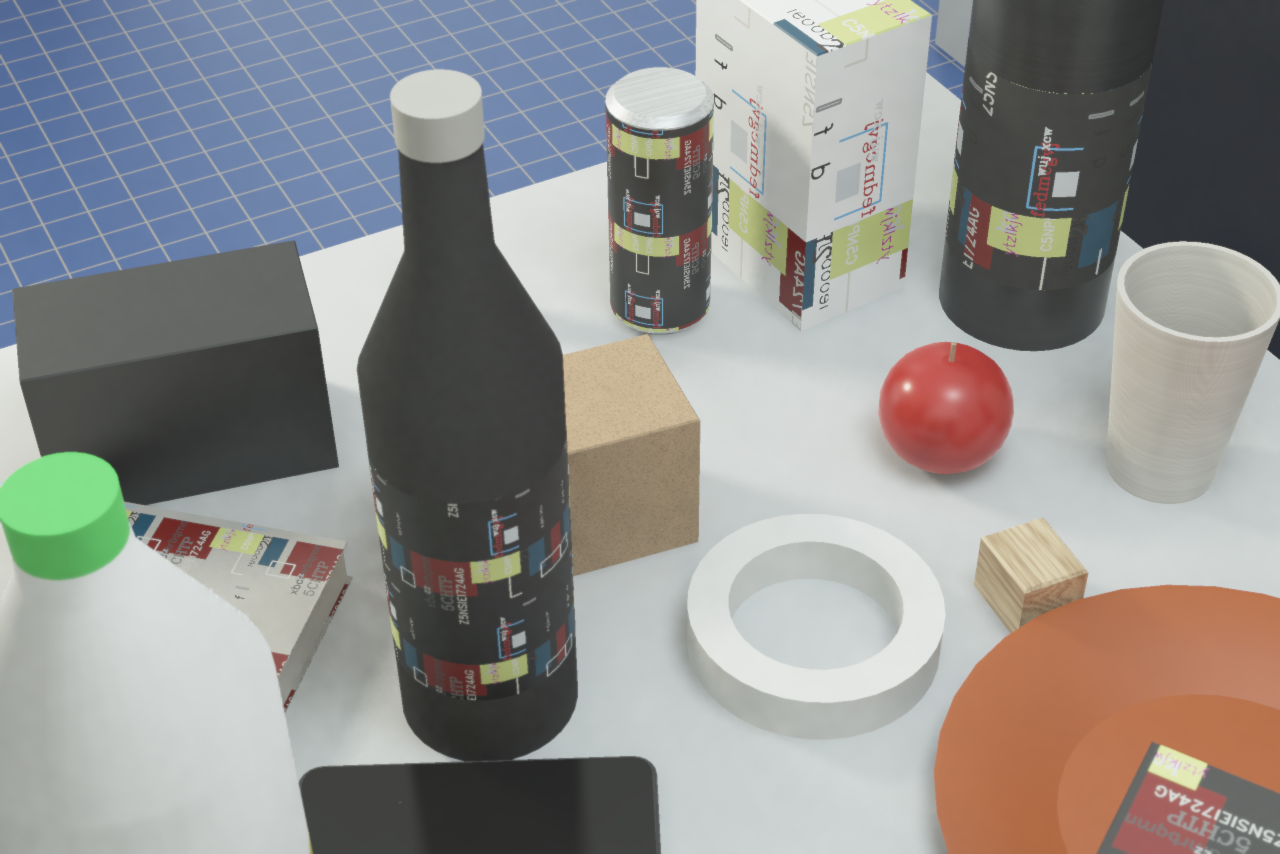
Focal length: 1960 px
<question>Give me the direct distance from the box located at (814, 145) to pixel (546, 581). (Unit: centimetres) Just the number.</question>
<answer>29.7</answer>
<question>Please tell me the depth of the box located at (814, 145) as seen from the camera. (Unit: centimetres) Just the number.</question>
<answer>95.3</answer>
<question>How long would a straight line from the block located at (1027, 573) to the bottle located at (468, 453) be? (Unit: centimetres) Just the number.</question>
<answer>27.9</answer>
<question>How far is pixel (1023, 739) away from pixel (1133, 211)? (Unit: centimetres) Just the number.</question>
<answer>66.7</answer>
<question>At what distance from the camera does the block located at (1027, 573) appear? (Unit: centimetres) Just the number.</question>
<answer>85.2</answer>
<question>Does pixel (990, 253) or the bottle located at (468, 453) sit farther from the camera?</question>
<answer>pixel (990, 253)</answer>
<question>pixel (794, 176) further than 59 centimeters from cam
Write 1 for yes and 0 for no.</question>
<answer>1</answer>
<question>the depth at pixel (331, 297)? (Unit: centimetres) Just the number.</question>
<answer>105.5</answer>
